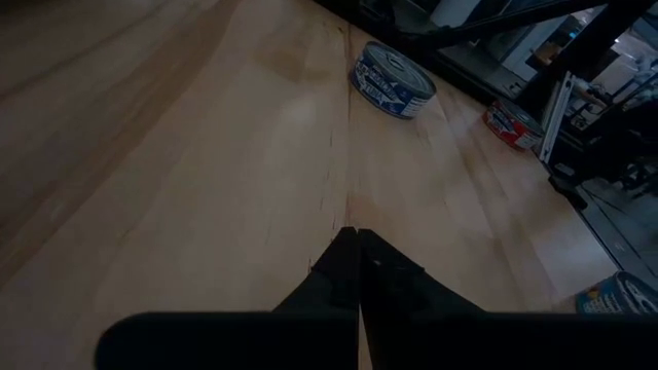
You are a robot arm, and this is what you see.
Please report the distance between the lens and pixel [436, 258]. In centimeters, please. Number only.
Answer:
20.5
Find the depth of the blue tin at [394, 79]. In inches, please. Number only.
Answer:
11.9
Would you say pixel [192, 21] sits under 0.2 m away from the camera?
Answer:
no
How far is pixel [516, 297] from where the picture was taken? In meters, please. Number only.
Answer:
0.220
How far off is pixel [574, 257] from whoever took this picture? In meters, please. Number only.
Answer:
0.316
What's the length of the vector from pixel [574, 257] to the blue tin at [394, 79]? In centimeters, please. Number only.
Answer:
24.1
